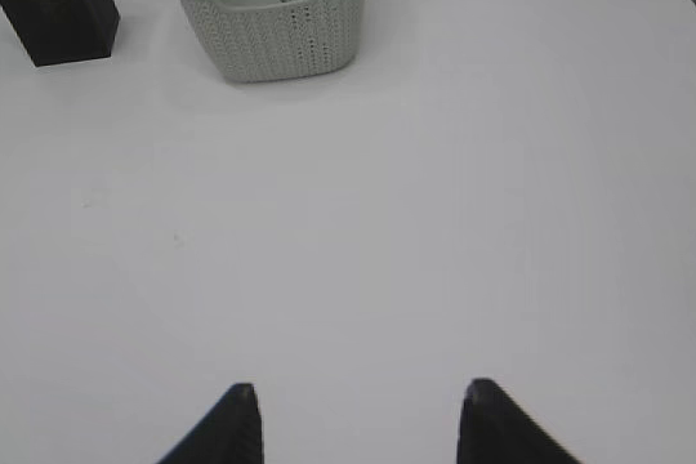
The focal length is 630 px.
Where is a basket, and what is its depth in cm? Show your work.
Location: (258, 39)
Edge pixels: (195, 32), (358, 32)
Span in pixels = 358 - 195 = 163 px
Actual span ≈ 13.2 cm
Distance from the camera = focal length * actual span / span in pixels = 630 * 13.2 / 163 = 51.0 cm
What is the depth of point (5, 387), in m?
0.389
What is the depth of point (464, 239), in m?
0.426
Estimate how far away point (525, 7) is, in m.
0.583
